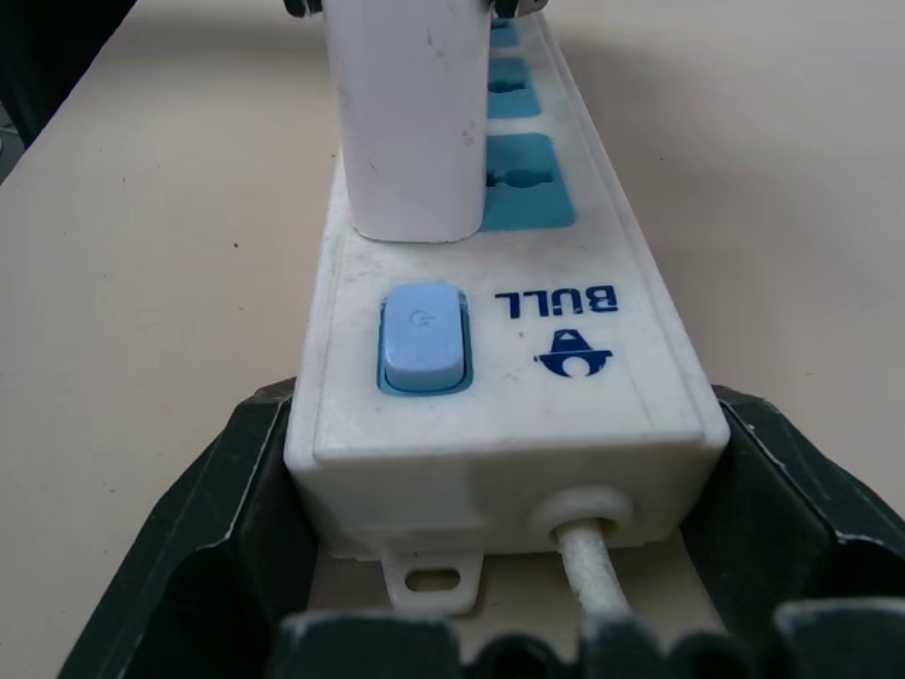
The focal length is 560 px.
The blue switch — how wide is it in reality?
About 11 mm.
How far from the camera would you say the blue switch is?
About 75 mm.
